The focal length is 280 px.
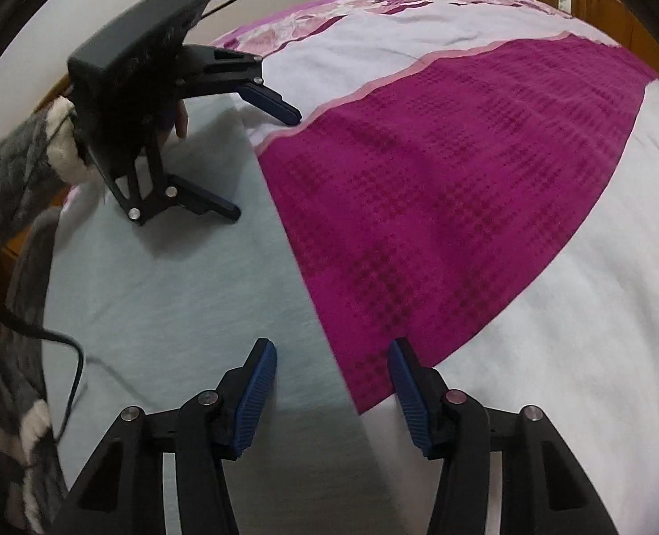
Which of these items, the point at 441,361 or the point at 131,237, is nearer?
the point at 441,361

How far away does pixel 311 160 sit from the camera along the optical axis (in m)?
0.170

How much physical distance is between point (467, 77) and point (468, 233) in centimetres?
15.3

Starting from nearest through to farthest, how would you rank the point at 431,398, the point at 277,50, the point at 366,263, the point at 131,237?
the point at 431,398
the point at 366,263
the point at 131,237
the point at 277,50

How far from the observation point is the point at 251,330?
0.439ft

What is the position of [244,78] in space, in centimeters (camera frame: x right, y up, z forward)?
(-7.1, 15.8, 18.2)

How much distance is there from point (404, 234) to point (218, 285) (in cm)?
10.6

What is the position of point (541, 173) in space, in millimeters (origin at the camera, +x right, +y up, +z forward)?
(104, 47, 99)

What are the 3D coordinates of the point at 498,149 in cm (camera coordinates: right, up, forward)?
(9.7, 6.9, 12.7)

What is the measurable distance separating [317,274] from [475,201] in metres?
0.087

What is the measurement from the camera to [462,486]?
37mm

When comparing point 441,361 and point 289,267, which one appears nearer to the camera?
point 441,361

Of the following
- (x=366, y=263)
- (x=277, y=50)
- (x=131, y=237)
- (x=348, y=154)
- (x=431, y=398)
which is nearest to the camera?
(x=431, y=398)

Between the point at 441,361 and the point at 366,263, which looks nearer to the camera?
the point at 441,361

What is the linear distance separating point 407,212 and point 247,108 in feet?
0.647

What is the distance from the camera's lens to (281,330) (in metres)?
0.129

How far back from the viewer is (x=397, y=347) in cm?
9.9

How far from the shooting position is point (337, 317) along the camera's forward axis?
12.3 cm

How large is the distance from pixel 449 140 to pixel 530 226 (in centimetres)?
7.6

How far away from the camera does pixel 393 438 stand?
0.083m

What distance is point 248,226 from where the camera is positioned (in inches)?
6.37

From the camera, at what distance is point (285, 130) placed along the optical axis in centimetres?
20.0

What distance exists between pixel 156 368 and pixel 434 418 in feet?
0.510
